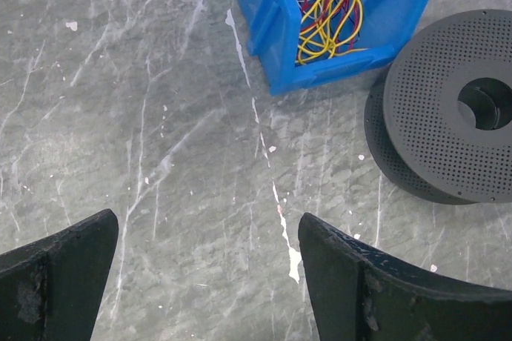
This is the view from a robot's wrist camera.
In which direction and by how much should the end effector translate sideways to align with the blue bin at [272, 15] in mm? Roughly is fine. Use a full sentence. The TCP must translate sideways to align with the blue bin at [272, 15], by 52 millimetres right.
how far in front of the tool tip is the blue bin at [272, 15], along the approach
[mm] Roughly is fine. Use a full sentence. The along-axis distance from the fingertips to the blue bin at [272, 15] works out to 225 millimetres.
